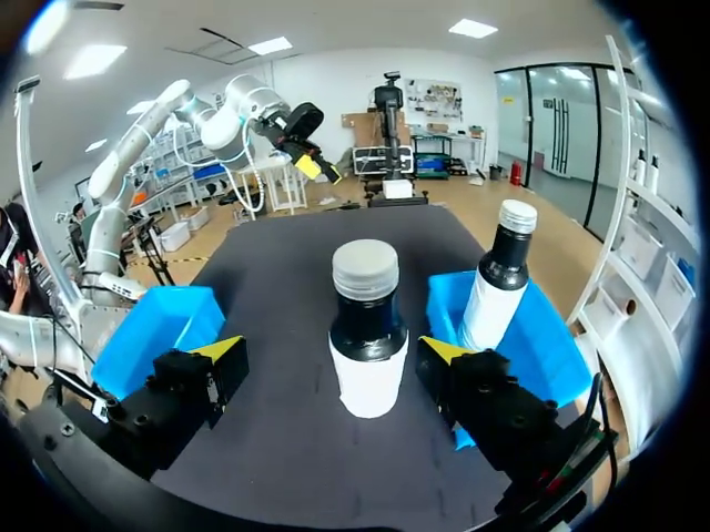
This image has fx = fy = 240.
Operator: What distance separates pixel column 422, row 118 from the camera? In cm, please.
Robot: approximately 359.3 centimetres
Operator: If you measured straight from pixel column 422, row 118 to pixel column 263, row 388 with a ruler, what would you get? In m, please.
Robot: approximately 4.628 metres
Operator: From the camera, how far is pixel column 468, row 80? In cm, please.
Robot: approximately 300.7 centimetres
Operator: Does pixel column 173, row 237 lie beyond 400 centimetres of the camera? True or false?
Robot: false
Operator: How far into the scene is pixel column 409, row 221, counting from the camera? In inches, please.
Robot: approximately 24.4 inches
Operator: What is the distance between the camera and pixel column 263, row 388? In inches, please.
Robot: approximately 10.3 inches
